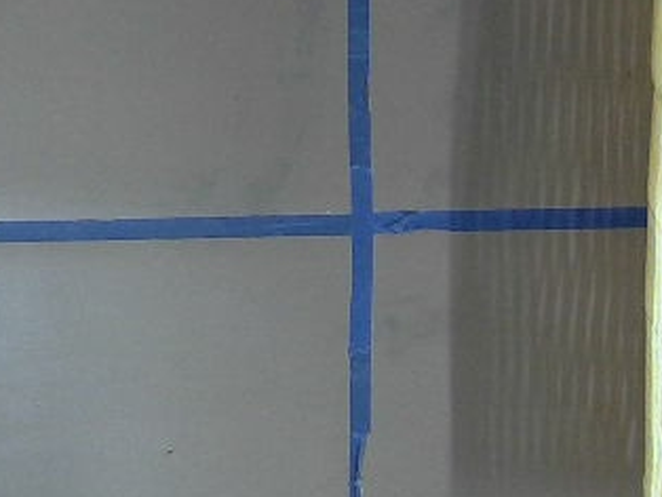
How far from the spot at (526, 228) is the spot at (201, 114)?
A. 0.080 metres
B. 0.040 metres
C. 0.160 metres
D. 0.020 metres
C. 0.160 metres

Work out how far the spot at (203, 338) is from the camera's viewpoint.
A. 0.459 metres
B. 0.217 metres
A. 0.459 metres

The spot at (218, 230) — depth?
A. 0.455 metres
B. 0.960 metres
A. 0.455 metres

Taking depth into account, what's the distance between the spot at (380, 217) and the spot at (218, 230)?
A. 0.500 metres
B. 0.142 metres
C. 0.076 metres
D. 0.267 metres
C. 0.076 metres

